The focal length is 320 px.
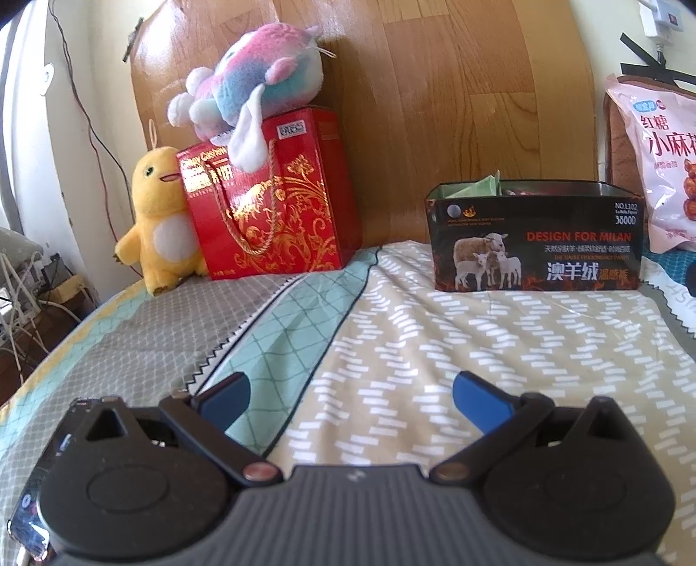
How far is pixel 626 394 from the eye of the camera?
0.396ft

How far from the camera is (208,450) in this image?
6.6 centimetres

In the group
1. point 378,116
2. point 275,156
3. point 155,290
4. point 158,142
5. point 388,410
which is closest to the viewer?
point 388,410

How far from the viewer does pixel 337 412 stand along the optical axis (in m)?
0.17

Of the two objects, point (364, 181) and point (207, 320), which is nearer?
point (207, 320)

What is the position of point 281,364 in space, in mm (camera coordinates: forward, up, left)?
(209, -44, 50)

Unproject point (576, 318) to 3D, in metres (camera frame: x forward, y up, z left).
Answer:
(0.187, -0.014, -0.154)

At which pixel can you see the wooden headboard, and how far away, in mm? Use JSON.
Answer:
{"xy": [435, 87], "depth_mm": 320}

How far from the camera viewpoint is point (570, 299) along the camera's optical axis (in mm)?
209

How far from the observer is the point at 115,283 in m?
0.55

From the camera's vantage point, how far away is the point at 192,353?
0.23m

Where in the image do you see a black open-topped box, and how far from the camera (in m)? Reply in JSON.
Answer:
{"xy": [534, 244], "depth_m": 0.220}

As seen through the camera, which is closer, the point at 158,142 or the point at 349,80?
the point at 349,80

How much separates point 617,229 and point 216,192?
1.360ft

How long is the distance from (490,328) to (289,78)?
0.962 feet

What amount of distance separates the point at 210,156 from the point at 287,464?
345 millimetres

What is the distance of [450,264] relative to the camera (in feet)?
0.83

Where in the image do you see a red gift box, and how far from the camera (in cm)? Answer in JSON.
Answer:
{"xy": [270, 205], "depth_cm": 34.6}

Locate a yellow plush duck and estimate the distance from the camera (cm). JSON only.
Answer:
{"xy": [161, 218], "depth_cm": 37.4}

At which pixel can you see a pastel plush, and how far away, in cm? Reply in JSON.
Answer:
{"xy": [252, 83], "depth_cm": 25.2}

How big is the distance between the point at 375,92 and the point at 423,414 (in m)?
0.37

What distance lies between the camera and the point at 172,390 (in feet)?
0.63
